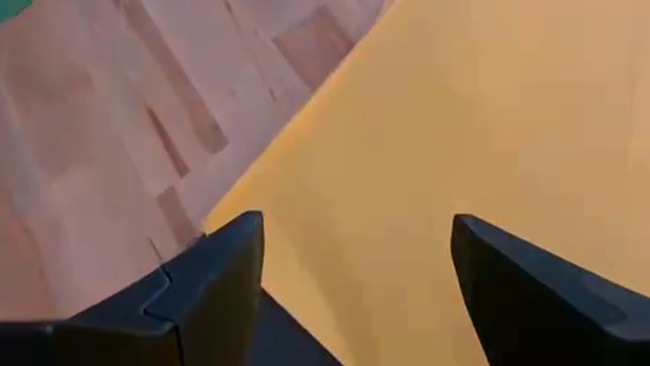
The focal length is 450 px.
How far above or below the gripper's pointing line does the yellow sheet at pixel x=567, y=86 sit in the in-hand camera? Shift 0.02 m up to line up.
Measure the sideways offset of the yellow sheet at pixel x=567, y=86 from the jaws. Just about 0.09 m right.
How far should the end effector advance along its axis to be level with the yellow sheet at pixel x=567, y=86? Something like 0.08 m.
